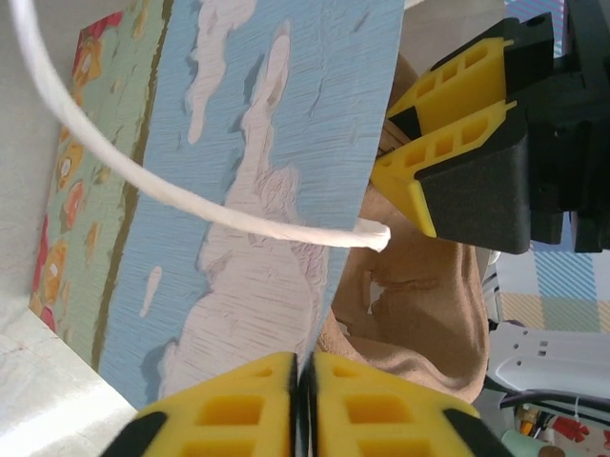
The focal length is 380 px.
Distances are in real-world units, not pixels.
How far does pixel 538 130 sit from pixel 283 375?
0.343ft

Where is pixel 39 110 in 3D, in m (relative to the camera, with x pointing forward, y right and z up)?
(0.283, -0.199, 0.091)

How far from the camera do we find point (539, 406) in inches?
15.95

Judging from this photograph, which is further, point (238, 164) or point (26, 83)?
point (26, 83)

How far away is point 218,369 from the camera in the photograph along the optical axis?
4.78 inches

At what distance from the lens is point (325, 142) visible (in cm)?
11.0

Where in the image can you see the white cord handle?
[144,182]

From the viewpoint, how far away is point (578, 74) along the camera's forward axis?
11.2cm

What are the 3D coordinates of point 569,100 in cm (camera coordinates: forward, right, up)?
(10.8, 7.8, 3.8)

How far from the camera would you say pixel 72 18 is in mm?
300

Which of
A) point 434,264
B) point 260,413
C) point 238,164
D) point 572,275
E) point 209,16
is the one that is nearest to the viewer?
point 260,413

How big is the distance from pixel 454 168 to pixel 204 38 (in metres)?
0.112

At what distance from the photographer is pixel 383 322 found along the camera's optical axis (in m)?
0.188

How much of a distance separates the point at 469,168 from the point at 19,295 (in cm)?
30.9

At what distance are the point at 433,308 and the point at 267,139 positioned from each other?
11.0cm

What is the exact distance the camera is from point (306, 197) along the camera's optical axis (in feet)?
0.358

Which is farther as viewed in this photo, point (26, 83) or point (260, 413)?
point (26, 83)

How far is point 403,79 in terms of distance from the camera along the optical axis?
0.209 metres
